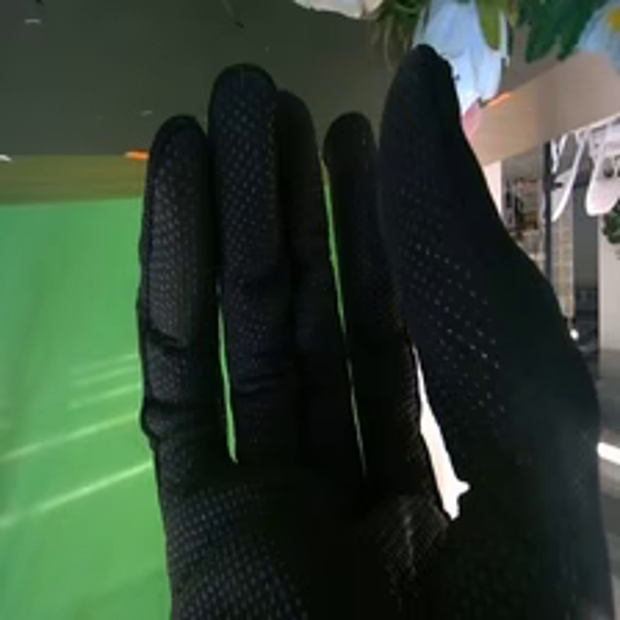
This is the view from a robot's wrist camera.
**how far away is the blue flower @ [466, 42] from the camera in this shot
(Unit: mm) Answer in a sentence.**
The camera is separated from the blue flower @ [466, 42] by 130 mm.

**how far the blue flower @ [466, 42] from the spot at pixel [258, 424]
(Unit: mm) Answer in a sentence.**
Measured in 3D, the distance from the blue flower @ [466, 42] to the spot at pixel [258, 424] is 121 mm.

**Find the distance between the spot at pixel [491, 48] and the camera. (Unit: mm) Answer in a sentence.**
The range from the camera to the spot at pixel [491, 48] is 130 mm.

**Camera-to-spot at pixel [258, 424] range (mm)? Answer in a sentence.**
The distance from the camera to the spot at pixel [258, 424] is 90 mm.

**nearer the camera? the spot at pixel [73, 159] or the spot at pixel [283, 62]
Answer in a sentence.**
Out of the spot at pixel [73, 159] and the spot at pixel [283, 62], closest to the camera is the spot at pixel [283, 62].

**Report the depth value at the spot at pixel [78, 156]. (Unit: mm) Answer in a sentence.**
Relative to the camera, the spot at pixel [78, 156] sits at a depth of 258 mm.

**Estimate how far the spot at pixel [491, 48] lies from the spot at pixel [283, 62] in the physical scene. (Unit: mm) Answer in a sentence.**
From the spot at pixel [283, 62] to the spot at pixel [491, 48] it is 125 mm.

**how far away is the spot at pixel [95, 170] from the camera in this shot
(Unit: mm) Answer in a sentence.**
The photo places the spot at pixel [95, 170] at a depth of 295 mm.

